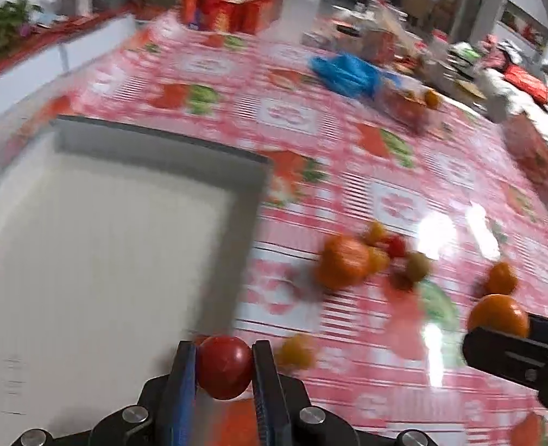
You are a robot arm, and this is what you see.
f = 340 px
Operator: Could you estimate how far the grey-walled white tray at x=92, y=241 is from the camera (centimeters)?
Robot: about 21.9 centimeters
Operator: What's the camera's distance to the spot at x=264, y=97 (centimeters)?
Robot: about 42.5 centimeters
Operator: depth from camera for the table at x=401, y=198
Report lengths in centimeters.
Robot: about 34.2 centimeters
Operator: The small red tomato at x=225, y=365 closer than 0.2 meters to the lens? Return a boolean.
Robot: true
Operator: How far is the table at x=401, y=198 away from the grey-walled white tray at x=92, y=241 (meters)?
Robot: about 0.299 meters
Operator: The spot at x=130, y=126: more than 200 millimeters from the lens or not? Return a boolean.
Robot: true
